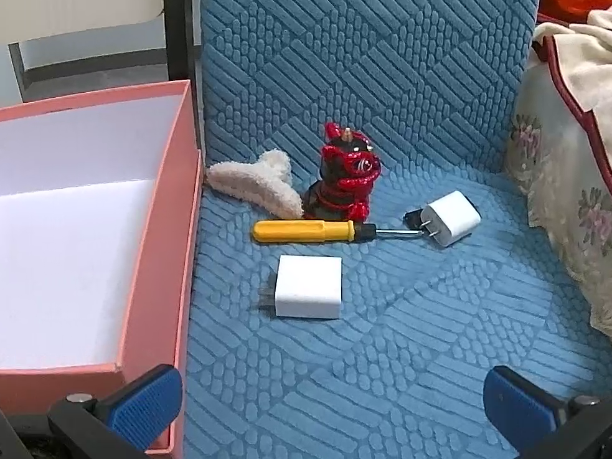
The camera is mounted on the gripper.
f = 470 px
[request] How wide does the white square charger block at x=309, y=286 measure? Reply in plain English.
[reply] Side to side, the width of the white square charger block at x=309, y=286 is about 5.1 centimeters.
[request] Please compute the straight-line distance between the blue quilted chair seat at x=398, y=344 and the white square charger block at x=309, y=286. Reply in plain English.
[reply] distance from the blue quilted chair seat at x=398, y=344 to the white square charger block at x=309, y=286 is roughly 8.5 centimeters
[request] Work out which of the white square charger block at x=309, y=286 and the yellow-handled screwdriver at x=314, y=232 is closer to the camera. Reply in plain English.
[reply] Comparing how far the white square charger block at x=309, y=286 and the yellow-handled screwdriver at x=314, y=232 are from the camera, the nearer is the white square charger block.
